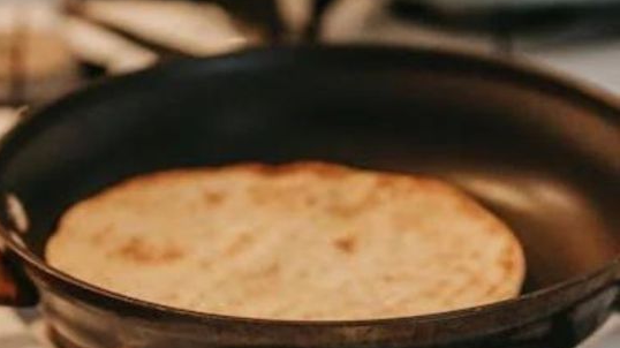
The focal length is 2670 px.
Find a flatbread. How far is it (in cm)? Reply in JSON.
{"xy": [292, 242], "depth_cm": 96.0}
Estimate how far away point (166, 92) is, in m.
1.03
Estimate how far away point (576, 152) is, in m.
0.99
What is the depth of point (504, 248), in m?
0.95
